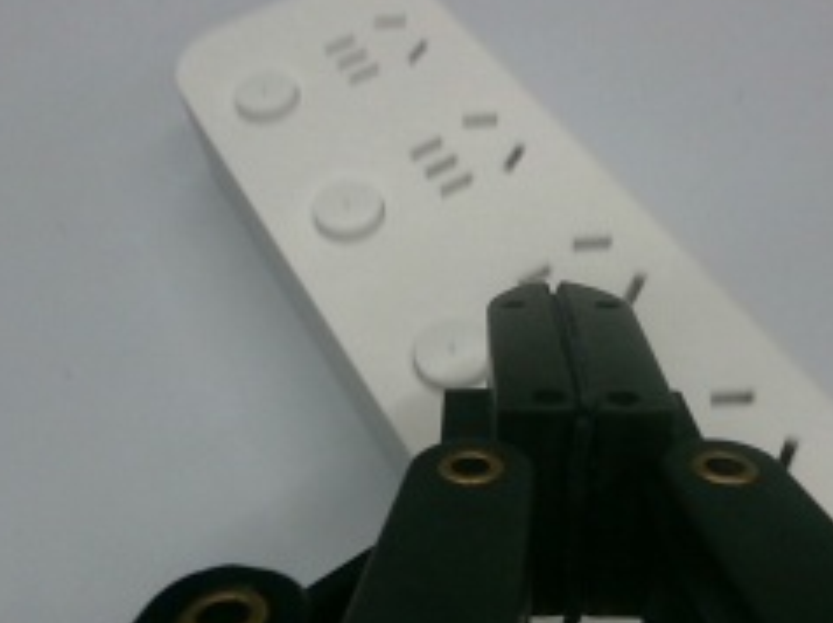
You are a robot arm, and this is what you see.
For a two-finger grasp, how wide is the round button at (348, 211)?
1.4 cm

